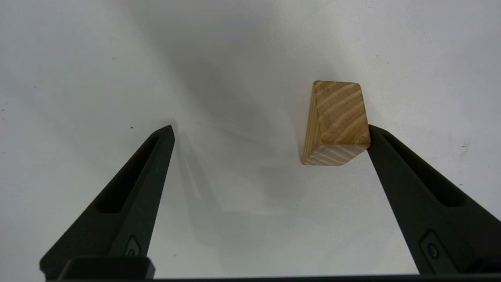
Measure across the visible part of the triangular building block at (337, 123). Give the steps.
Physical size ≈ 4.6 cm
Edge pixels: (335, 165), (340, 82)
Size in pixels = √((340 - 335)² + (165 - 82)²) = 83 px
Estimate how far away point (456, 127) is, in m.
0.146
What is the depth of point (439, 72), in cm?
13.2
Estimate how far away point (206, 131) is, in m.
0.137
